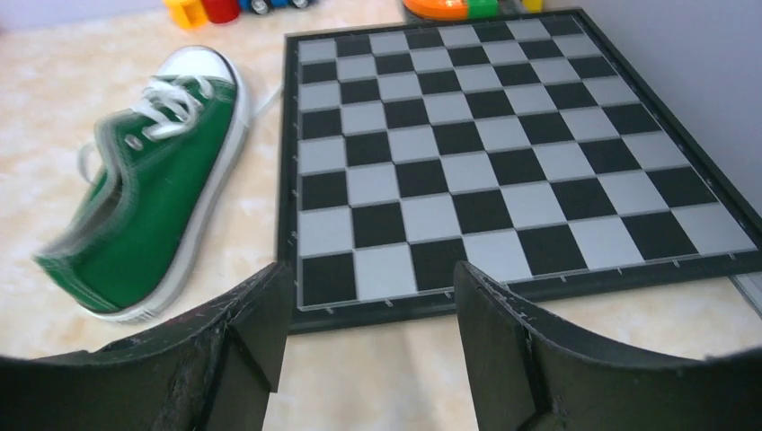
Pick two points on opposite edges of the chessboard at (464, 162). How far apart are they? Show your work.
True span ≈ 31.4 cm
Edge pixels: (280, 186), (688, 134)
Span in the image = √((688 − 280)² + (186 − 134)²) = 411 px
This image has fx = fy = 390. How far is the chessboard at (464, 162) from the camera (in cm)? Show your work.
Depth = focal length × true span ÷ span in the image = 390 × 31.4 ÷ 411 = 29.8 cm
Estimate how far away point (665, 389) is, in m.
0.04
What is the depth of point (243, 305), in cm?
10.0
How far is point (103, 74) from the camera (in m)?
0.42
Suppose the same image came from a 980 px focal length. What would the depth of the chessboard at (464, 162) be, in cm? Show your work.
Depth = focal length × true span ÷ span in the image = 980 × 31.4 ÷ 411 = 74.9 cm
